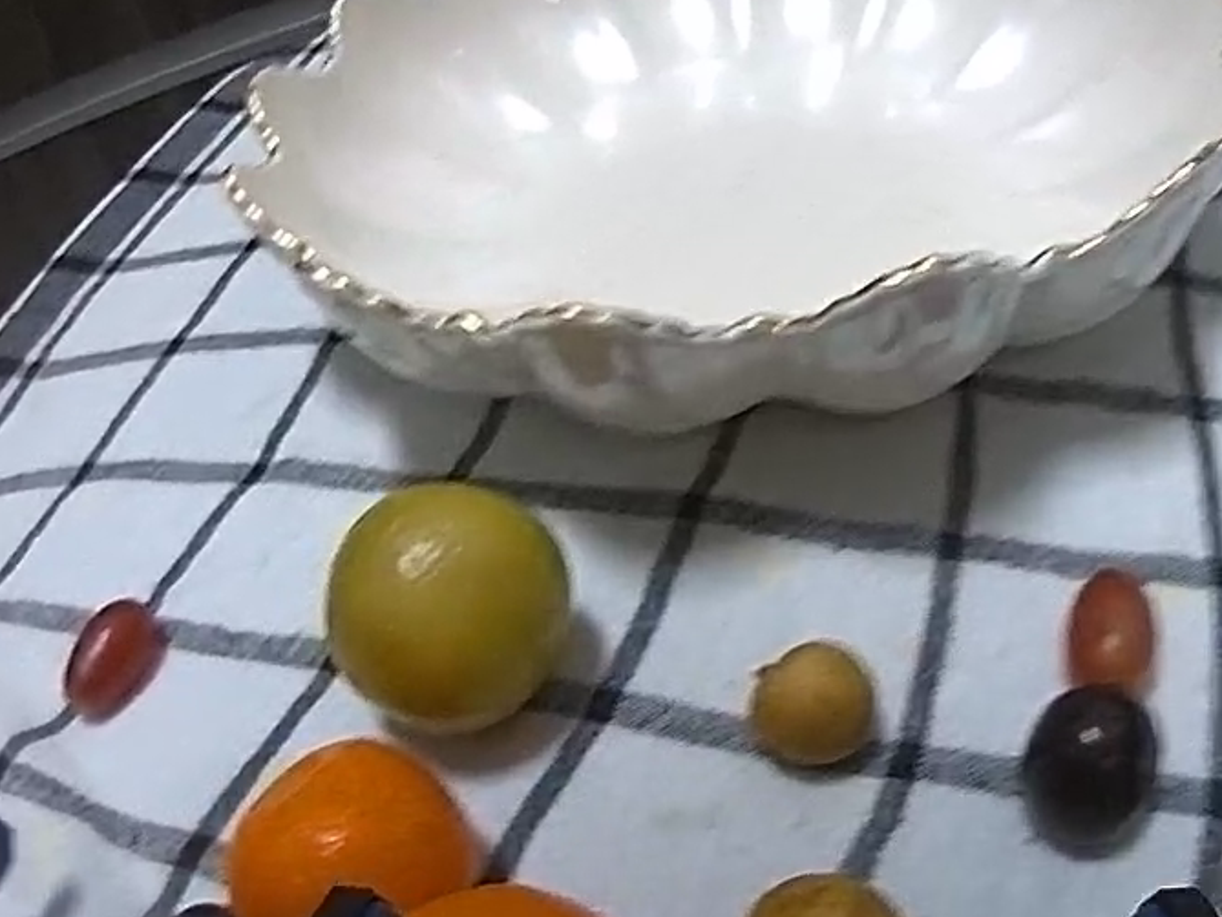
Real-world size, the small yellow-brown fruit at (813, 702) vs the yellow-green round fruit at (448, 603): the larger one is the yellow-green round fruit.
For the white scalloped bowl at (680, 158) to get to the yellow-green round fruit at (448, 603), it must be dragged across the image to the left.
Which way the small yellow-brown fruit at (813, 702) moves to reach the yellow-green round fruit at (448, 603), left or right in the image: left.
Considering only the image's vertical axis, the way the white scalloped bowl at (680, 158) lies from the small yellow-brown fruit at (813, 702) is up.
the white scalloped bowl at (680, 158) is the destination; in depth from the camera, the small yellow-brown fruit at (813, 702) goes farther
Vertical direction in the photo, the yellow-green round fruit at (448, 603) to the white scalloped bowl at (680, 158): up.
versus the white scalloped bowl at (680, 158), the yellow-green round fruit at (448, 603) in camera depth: closer
